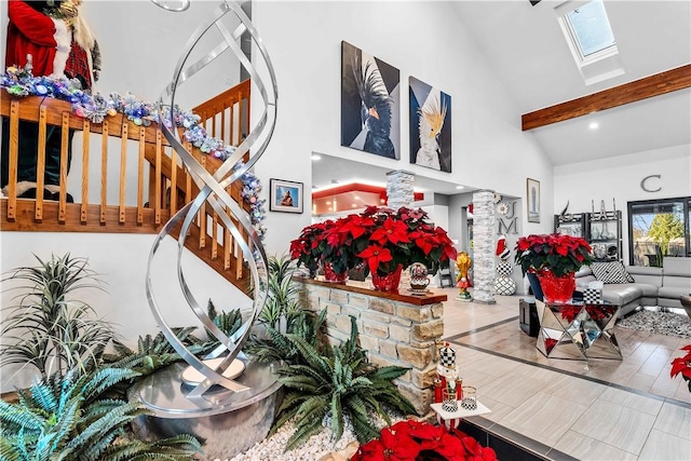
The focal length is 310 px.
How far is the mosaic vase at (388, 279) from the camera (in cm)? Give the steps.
Edge pixels: (371, 276), (401, 276)
Actual size ≈ 19.9 cm
Size in the image = 401 − 371 = 30 px
Depth = focal length × actual size / size in the image = 310 × 19.9 / 30 = 205.6 cm
